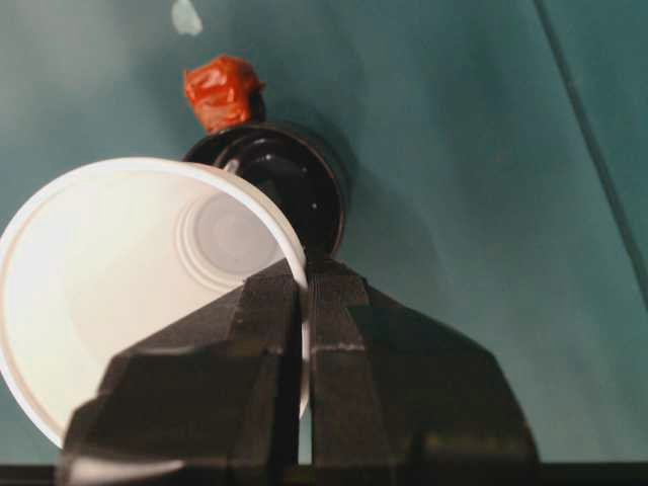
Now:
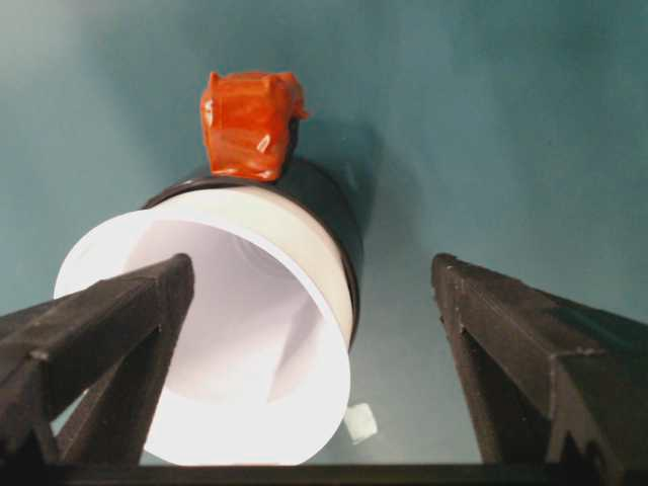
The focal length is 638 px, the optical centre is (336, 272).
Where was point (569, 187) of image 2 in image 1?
[488, 160]
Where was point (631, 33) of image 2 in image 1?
[523, 46]
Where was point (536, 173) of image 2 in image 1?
[462, 151]
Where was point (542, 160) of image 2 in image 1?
[466, 140]
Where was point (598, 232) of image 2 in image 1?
[513, 194]
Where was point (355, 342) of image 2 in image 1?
hidden
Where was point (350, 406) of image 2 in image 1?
hidden
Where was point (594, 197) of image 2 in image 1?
[508, 168]
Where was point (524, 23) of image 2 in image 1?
[446, 41]
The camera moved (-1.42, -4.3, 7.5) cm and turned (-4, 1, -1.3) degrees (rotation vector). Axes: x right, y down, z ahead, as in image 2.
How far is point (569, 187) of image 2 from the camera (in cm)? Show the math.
In image 1: (488, 160)
Lens distortion: small
Corrected for the turn = (488, 160) rotated by (4, -1, 1.3) degrees = (481, 117)
Disparity in x = 481 - 569 = -88 px
Pixels from centre = 481 - 336 = 145 px
Depth = (focal length * move right - pixels from centre * move ahead) / disparity = (638 * (-1.42) - 145 * 7.5) / (-88) = (-905.96 - 1087.5) / (-88) = -1993.46 / (-88) = 22.7 cm
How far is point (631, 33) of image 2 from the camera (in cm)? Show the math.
In image 1: (523, 46)
Lens distortion: small
Corrected for the turn = (523, 46) rotated by (4, -1, 1.3) degrees = (522, 0)
Disparity in x = 522 - 631 = -109 px
Pixels from centre = 522 - 336 = 186 px
Depth = (focal length * move right - pixels from centre * move ahead) / disparity = (638 * (-1.42) - 186 * 7.5) / (-109) = (-905.96 - 1395) / (-109) = -2300.96 / (-109) = 21.1 cm
